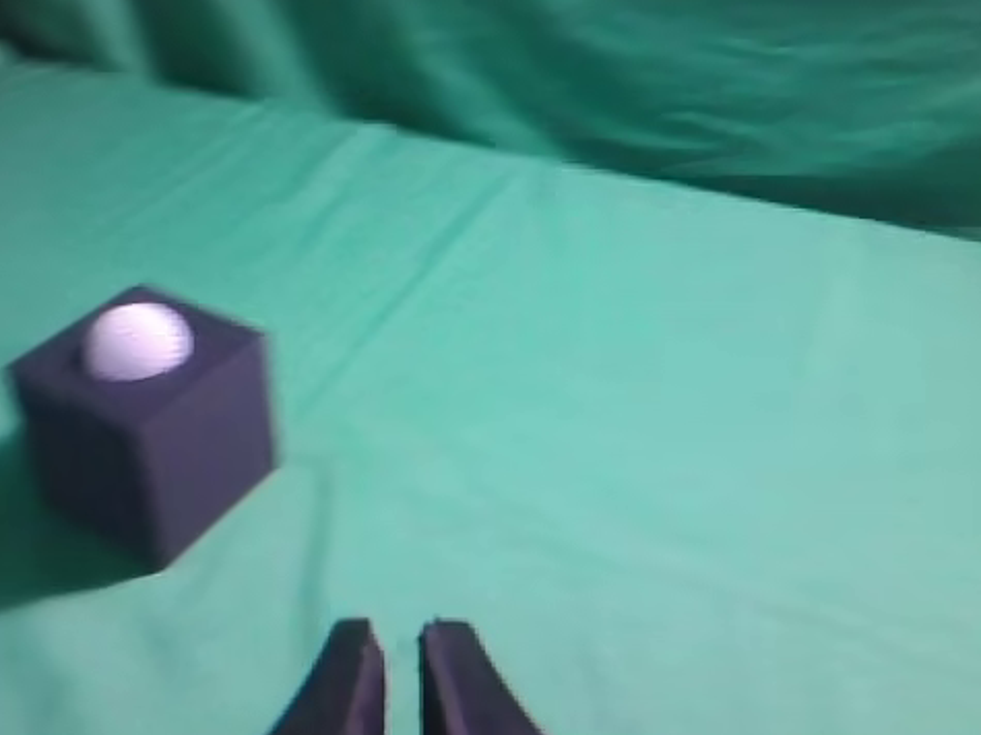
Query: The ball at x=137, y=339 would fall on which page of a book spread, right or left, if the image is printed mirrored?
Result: right
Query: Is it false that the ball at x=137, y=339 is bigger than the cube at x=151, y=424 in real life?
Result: yes
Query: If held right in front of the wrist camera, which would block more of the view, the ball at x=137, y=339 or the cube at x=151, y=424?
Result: the cube
